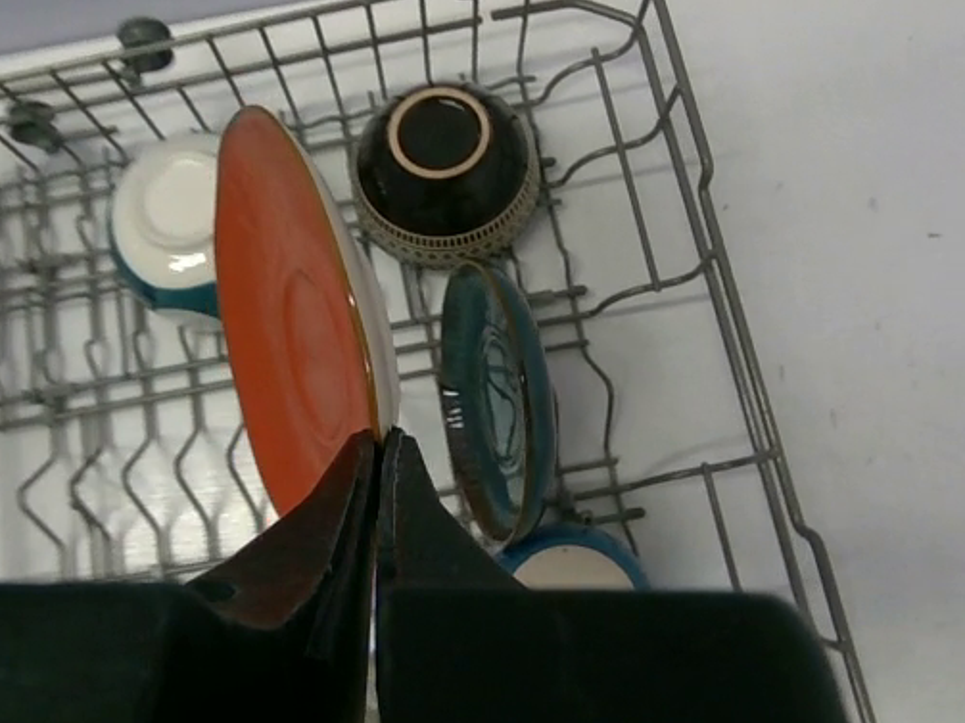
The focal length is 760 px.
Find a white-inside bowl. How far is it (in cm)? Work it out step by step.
Position in the image: (171, 213)
Edges: (163, 313), (165, 140)
Span in the image = √((165 - 163)² + (313 - 140)²) = 173 px
Physical span ≈ 9.4 cm
Distance from the camera = focal length × physical span / span in the image = 760 × 9.4 / 173 = 41.3 cm
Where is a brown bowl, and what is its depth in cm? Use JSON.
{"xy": [442, 163], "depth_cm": 39.5}
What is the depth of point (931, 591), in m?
0.395
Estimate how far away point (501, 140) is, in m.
0.407
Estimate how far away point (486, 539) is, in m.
0.403
